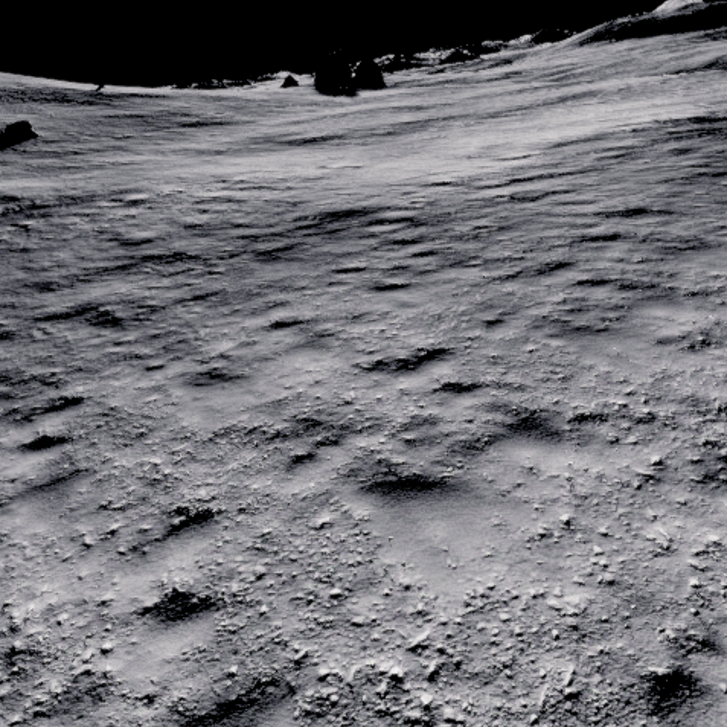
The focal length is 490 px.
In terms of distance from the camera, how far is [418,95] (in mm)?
65269

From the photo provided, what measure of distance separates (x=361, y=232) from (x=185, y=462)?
31.0ft

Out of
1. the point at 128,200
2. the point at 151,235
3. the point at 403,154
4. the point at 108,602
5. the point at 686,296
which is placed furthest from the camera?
the point at 403,154

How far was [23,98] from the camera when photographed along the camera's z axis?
2110 inches

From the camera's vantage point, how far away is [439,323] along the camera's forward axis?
837cm

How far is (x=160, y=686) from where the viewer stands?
12.3ft

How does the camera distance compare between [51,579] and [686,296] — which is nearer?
[51,579]

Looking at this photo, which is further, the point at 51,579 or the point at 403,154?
the point at 403,154

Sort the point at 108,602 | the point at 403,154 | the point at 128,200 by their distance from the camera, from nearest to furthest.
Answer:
1. the point at 108,602
2. the point at 128,200
3. the point at 403,154

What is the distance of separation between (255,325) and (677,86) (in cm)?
4203

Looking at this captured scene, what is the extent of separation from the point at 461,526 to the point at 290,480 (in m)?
2.04

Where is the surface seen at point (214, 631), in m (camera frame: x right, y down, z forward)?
(-1.24, 2.26, 4.08)

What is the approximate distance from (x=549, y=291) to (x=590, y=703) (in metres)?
7.02

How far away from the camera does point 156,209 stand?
19491mm

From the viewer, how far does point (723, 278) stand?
8.23 meters

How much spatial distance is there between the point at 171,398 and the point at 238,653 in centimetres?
460

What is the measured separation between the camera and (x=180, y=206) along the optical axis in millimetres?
19572

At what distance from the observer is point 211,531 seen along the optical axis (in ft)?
16.7

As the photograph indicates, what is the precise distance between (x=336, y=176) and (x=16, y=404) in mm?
17138

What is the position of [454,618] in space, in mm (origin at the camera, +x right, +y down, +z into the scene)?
(742, 2057, 3765)

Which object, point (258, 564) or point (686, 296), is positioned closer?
point (258, 564)

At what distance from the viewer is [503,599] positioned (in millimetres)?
3818

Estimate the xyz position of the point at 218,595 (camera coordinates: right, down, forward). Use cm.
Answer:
(-129, 210, 439)
